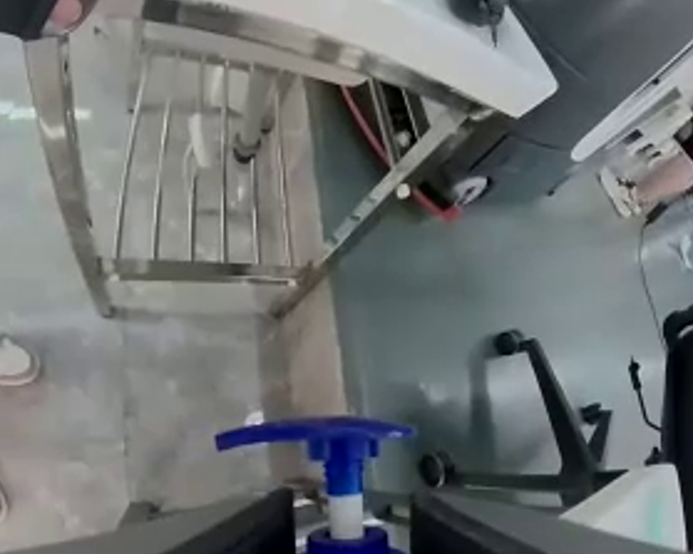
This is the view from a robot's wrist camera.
> Hey, which is nearer the camera, point x=160, y=391 or point x=557, y=339?
point x=160, y=391
> Hey, which is nearer the camera, point x=170, y=396 or point x=202, y=26?
point x=202, y=26
> Hey, which is nearer the camera, point x=627, y=175 or point x=460, y=1?
point x=460, y=1
> Distance of point x=170, y=396 relative to point x=656, y=53? Use cm.
approx. 127.5 cm
> How far away from the viewer does point x=656, y=53 sit? Use cm.
approx. 59.4 cm
> Estimate how far point x=627, y=175 lies from point x=460, y=1 in the physical scene. Use cm.
approx. 205.0 cm
> Kindly provide the distance between point x=557, y=339 and point x=202, y=26. Use cm.
approx. 119.7 cm
